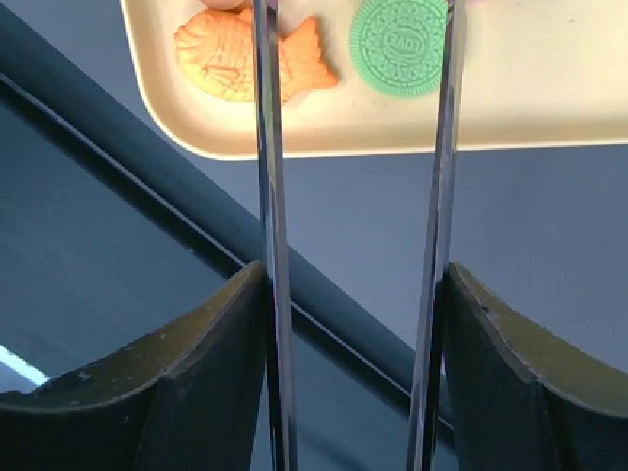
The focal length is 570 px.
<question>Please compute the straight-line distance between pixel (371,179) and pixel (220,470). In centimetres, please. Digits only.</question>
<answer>17.6</answer>
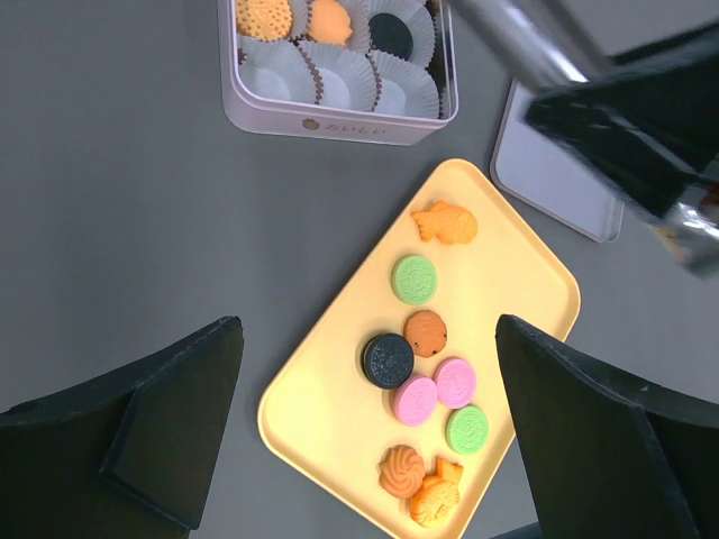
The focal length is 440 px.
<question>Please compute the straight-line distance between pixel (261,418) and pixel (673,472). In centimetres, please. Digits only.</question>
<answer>29.4</answer>
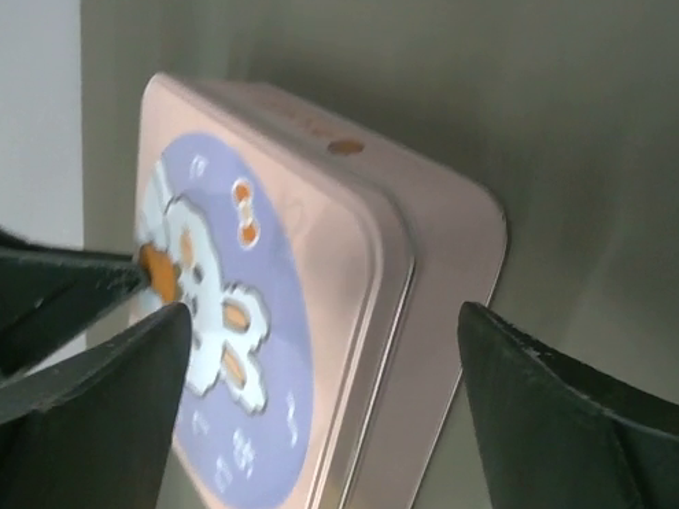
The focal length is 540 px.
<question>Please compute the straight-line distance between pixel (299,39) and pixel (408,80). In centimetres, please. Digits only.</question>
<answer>7.4</answer>
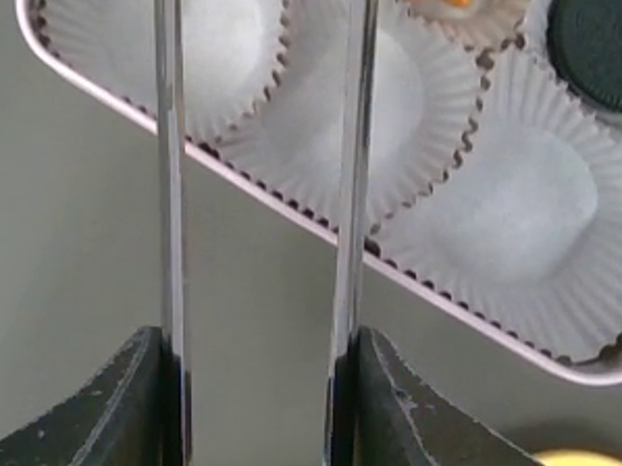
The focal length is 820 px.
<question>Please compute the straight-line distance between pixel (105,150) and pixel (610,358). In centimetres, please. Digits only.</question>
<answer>15.9</answer>
